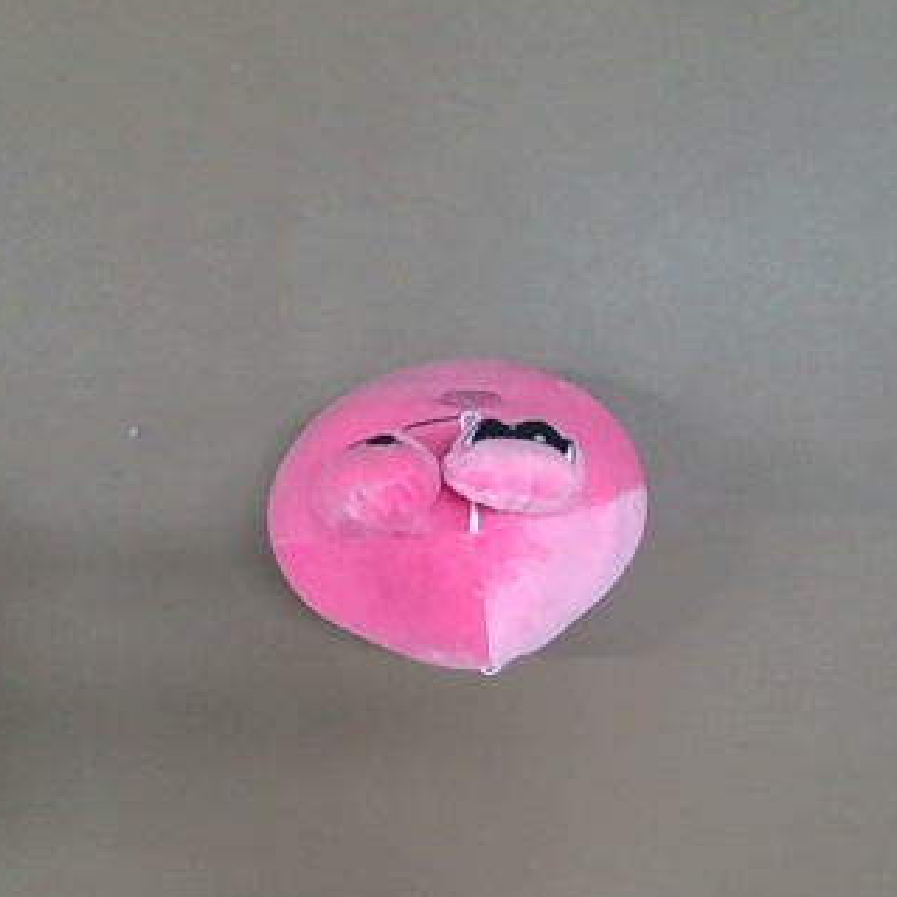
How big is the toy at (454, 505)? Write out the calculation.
Physical span ≈ 17.0 cm
Opposite edges: (298, 436), (616, 578)
Apparent span = √((616 − 298)² + (578 − 436)²) = 348 px
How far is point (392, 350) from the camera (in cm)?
61.5
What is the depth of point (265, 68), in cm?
59.5
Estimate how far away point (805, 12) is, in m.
0.572
